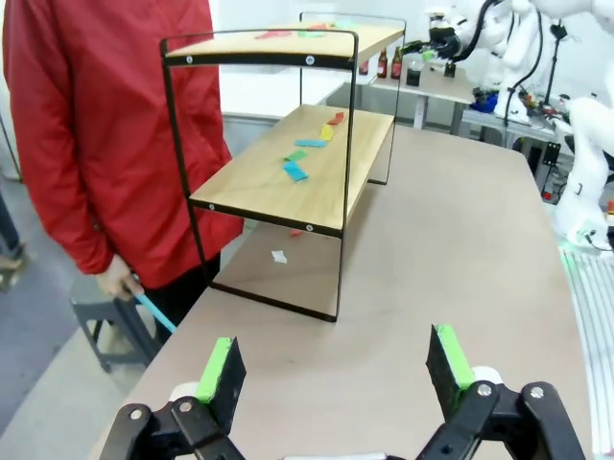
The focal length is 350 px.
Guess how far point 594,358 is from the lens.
About 52.7 cm
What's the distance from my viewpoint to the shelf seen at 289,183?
About 44.4 cm
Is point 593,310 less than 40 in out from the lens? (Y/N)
Y
